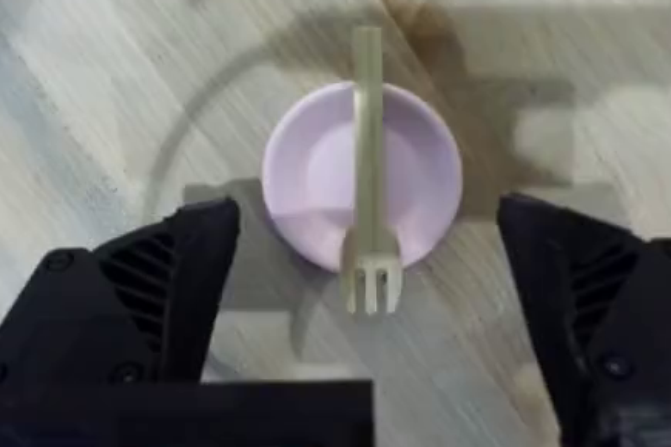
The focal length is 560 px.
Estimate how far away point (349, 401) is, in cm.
9.8
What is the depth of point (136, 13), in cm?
22.8
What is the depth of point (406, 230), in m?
0.23
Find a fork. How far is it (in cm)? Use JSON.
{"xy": [369, 250], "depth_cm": 22.4}
